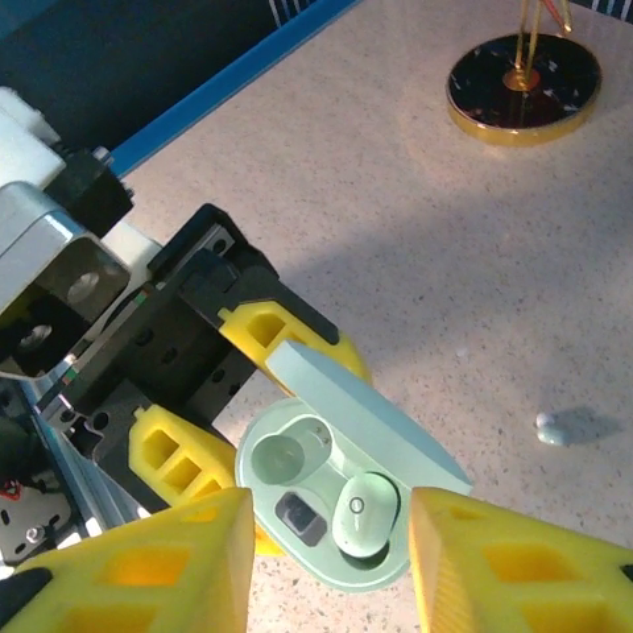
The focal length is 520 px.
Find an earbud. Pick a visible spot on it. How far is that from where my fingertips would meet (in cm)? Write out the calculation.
Where the fingertips would meet: pixel (331, 513), depth ≈ 9.3 cm
Earbud: pixel (367, 508), depth ≈ 13.4 cm
Ahead = object depth - fingertip depth = 13.4 - 9.3 = 4.1 cm
Right of the fingertips ≈ 1.0 cm
Down from the fingertips ≈ 1.4 cm
Straight-line distance = √(ahead² + right² + down²) = √(4.1² + 1.0² + 1.4²) = 4.4 cm
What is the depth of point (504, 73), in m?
0.548
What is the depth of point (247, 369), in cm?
22.5
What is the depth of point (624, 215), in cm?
46.1
